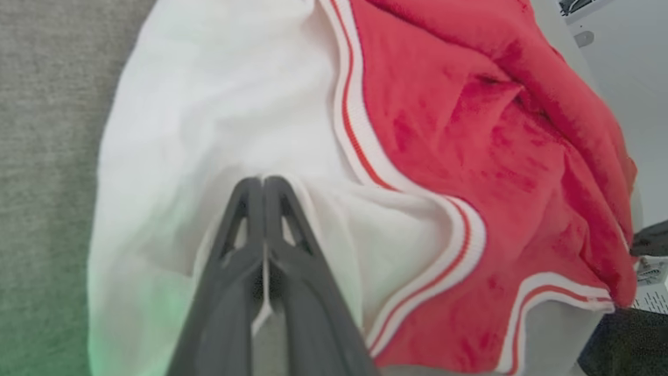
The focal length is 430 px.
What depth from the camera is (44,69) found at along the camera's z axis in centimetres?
8.8

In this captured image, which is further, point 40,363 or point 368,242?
point 368,242

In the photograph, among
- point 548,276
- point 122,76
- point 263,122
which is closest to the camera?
point 122,76

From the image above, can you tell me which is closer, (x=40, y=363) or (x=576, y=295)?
(x=40, y=363)

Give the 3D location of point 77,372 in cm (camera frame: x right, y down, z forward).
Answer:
(-5.2, 3.8, 8.6)

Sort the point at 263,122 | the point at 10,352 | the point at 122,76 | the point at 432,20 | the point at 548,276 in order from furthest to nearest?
1. the point at 548,276
2. the point at 432,20
3. the point at 263,122
4. the point at 122,76
5. the point at 10,352

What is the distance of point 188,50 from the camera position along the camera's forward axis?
0.109 m

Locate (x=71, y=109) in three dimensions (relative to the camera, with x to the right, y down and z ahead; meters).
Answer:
(-0.061, -0.018, 0.091)

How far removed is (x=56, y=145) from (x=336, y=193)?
7.5 centimetres

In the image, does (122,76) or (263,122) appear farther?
(263,122)

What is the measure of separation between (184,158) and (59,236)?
3.2cm

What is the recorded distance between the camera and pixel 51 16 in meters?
0.091

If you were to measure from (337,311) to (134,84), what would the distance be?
2.84 inches

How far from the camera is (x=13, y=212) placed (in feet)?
0.263

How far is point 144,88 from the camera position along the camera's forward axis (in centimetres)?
10.0

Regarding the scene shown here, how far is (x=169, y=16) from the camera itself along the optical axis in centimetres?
10.8

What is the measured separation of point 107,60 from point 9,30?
0.89 inches

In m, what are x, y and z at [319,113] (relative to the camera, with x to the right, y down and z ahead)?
(-0.005, -0.024, 0.141)

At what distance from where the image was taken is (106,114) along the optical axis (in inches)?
3.79

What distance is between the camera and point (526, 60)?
0.246m

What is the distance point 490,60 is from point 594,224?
5.26 inches

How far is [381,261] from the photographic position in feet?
0.446

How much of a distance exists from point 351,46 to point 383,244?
0.226ft
